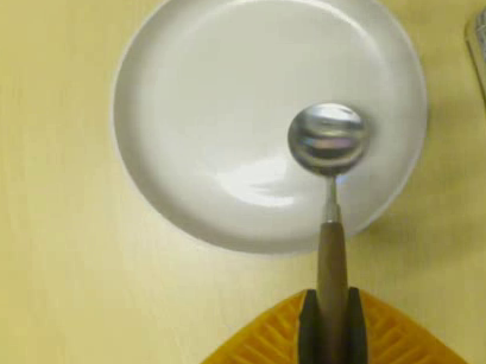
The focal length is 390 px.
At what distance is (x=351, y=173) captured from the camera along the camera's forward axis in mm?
255

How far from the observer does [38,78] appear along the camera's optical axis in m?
0.304

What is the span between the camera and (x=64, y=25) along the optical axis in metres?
0.298

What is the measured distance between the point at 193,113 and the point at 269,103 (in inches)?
2.15

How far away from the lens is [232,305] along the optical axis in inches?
11.02

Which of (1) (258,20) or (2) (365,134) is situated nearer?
(2) (365,134)

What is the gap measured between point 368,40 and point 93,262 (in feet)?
0.947

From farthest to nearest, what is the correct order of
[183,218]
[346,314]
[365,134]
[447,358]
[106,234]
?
1. [106,234]
2. [183,218]
3. [365,134]
4. [346,314]
5. [447,358]

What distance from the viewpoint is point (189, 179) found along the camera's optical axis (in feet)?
0.890

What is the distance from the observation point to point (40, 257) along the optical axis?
0.311 metres

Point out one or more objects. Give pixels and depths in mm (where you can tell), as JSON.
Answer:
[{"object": "tabletop", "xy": [0, 176]}, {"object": "plate", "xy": [235, 80], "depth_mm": 265}, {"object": "spoon", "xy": [328, 224]}]

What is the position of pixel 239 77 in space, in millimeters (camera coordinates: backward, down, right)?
(-265, -83, -5)

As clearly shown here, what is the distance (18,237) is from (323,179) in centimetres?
28.0

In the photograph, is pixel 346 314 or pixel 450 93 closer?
pixel 346 314

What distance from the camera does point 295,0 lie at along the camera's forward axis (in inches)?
9.90

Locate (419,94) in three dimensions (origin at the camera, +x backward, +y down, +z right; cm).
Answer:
(-22.7, -6.5, 11.3)

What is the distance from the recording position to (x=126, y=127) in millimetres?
263

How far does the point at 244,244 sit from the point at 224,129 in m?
0.091
